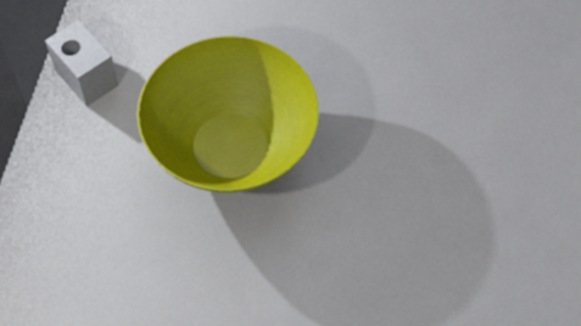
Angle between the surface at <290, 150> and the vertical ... 37°
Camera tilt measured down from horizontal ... 61°
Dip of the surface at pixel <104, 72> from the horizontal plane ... 90°
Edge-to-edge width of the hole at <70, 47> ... 1 inch
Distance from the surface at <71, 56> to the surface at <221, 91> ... 7 inches
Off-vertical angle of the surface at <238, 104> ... 44°
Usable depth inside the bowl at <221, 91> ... 3 inches
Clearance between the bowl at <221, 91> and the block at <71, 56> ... 3 inches
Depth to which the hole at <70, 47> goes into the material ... 1 inch
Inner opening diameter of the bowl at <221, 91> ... 8 inches
